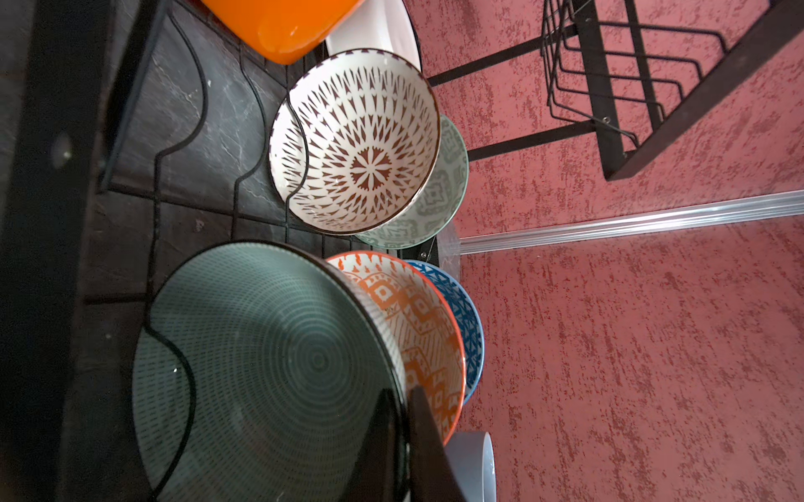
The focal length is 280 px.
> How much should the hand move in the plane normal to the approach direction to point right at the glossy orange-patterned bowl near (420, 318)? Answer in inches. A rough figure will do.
Right: 1 in, down: 1 in
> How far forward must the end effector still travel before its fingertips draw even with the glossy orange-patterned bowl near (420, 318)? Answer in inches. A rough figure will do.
3 in
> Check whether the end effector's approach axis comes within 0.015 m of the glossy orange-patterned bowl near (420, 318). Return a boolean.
False
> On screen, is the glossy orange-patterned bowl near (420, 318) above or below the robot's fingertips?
Above
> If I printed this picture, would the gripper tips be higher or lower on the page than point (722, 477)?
Higher
